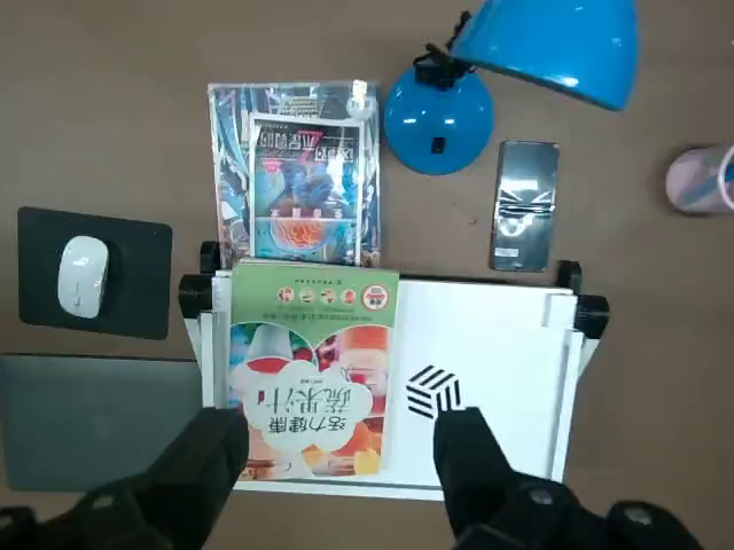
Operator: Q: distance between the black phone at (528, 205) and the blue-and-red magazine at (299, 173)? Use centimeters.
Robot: 29.6
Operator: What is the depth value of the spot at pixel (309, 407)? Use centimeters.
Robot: 49.4
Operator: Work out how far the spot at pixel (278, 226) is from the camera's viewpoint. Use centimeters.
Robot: 55.5
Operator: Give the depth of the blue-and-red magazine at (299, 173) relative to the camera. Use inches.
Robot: 21.7
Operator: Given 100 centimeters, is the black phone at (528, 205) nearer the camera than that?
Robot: yes
